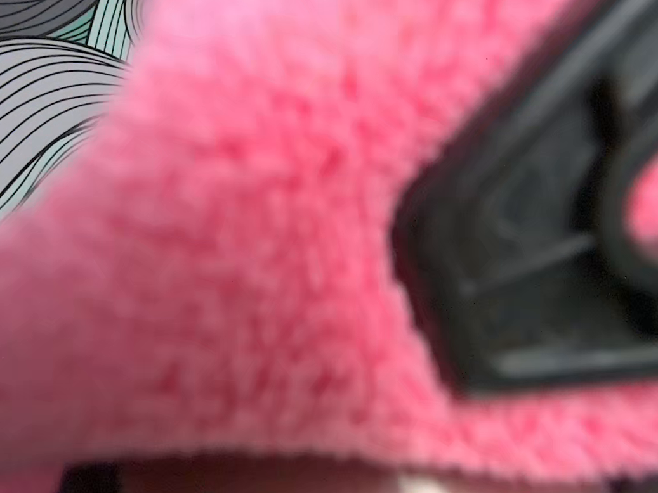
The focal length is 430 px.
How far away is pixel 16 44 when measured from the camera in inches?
21.63

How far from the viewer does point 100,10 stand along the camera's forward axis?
622 millimetres

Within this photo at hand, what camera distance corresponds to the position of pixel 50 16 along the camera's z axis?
1.884ft

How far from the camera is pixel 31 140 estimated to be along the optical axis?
1.896 feet

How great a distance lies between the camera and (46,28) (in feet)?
1.881

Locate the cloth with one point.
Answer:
(295, 221)

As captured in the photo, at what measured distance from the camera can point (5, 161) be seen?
0.557m

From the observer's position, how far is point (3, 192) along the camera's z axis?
0.559m
